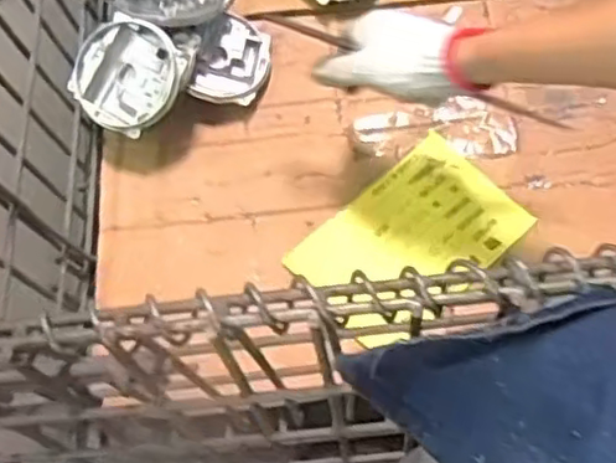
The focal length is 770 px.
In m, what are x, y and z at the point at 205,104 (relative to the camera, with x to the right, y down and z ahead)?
(-0.109, -0.135, 0.822)

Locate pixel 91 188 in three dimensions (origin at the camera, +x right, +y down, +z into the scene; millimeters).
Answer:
(-224, -46, 814)

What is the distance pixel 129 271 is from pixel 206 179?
0.121m

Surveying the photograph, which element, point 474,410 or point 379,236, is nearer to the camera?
point 474,410

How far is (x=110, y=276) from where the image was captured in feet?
2.516

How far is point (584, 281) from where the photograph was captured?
0.372 meters

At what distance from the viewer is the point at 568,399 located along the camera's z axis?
341mm

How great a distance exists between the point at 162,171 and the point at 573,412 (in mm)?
562

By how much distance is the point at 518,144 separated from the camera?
2.554ft

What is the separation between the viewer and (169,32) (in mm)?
772

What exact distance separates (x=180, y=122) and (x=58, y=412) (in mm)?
423

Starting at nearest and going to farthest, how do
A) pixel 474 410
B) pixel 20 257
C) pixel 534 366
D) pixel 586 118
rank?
pixel 534 366 → pixel 474 410 → pixel 20 257 → pixel 586 118

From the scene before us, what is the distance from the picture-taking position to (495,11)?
0.836 meters

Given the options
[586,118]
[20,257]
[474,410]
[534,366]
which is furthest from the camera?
[586,118]

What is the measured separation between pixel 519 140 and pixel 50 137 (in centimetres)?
46.5

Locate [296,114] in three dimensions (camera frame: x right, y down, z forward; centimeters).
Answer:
(-1.2, -12.5, 82.1)

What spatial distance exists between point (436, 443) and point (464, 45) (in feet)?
0.998

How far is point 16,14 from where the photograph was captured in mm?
704

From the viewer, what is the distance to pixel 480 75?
57.5 centimetres

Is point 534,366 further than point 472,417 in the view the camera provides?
No

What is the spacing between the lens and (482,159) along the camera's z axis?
30.60 inches

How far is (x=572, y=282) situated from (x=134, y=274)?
494 millimetres

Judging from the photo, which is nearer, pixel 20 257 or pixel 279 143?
pixel 20 257
